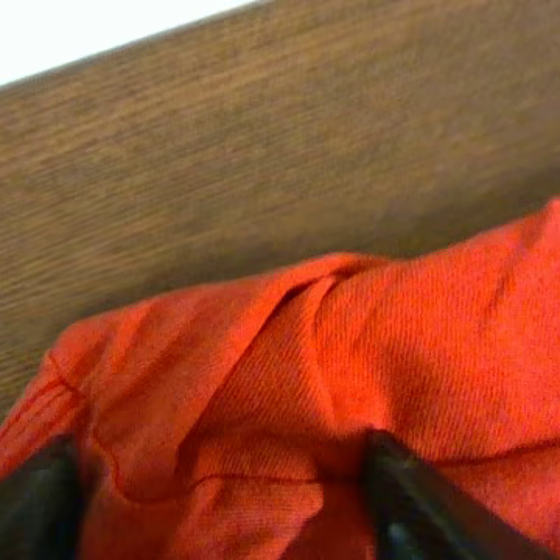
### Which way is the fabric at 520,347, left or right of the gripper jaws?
Right!

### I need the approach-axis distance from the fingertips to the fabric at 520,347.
Estimated 0.008 m.

